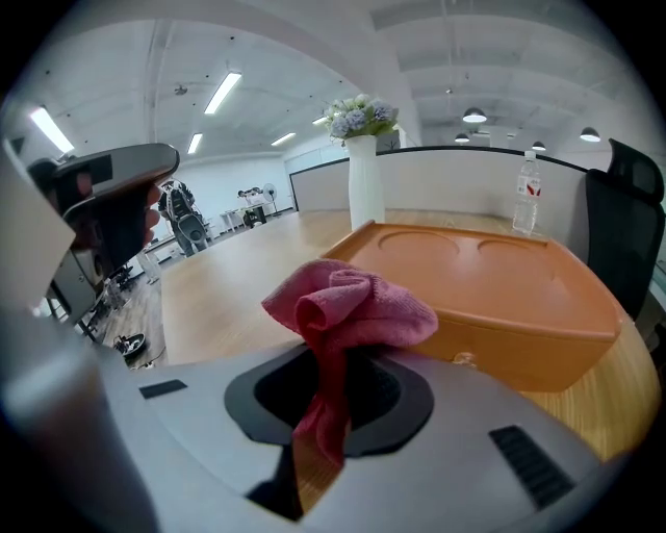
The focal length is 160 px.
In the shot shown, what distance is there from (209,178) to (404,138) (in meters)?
5.943

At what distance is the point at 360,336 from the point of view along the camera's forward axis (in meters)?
0.080

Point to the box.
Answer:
(490, 281)

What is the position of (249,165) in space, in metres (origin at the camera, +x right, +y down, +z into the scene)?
(-3.078, -3.500, 4.762)

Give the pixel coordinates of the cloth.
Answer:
(350, 307)

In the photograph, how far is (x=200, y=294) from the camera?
0.260 metres

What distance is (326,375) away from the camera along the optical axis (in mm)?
85

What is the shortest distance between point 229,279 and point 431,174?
0.725m

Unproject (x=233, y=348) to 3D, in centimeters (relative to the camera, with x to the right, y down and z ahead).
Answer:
(-11.4, 9.7, 14.7)

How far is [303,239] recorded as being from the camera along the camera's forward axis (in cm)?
44.5

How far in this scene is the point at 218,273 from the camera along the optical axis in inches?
13.19

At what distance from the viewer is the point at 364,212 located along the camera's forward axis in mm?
365

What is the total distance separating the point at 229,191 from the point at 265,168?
5.333 ft

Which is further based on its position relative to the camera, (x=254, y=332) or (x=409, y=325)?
(x=254, y=332)

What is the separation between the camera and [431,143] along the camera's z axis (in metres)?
4.150

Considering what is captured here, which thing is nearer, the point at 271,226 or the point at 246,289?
the point at 246,289

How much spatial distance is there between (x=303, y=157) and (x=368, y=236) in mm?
6444

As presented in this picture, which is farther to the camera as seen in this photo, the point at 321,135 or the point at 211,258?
the point at 321,135

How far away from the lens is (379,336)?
7.9 cm
